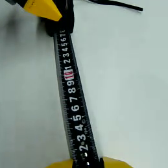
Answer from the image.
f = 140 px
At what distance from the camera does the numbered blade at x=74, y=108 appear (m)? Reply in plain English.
The estimated depth of the numbered blade at x=74, y=108 from the camera is 0.127m.
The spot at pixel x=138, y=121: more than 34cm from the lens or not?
Nope.
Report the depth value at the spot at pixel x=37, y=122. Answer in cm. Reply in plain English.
In camera coordinates, the spot at pixel x=37, y=122 has a depth of 13.7cm.
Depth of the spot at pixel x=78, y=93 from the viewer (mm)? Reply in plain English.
The distance between the lens and the spot at pixel x=78, y=93 is 134mm.
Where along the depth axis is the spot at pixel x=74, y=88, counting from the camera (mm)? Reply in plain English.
From the viewpoint of this photo, the spot at pixel x=74, y=88 is 137mm away.
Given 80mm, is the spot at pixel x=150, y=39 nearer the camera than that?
Nope.
